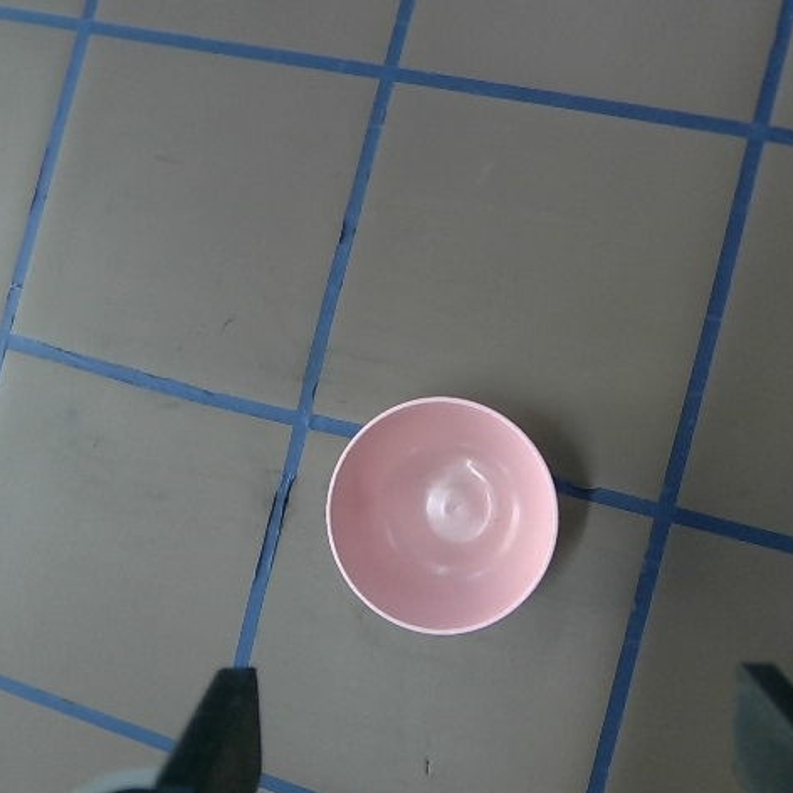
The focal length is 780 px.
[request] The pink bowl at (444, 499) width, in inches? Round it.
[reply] 5 in
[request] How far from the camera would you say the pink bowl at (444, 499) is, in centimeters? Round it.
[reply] 49 cm
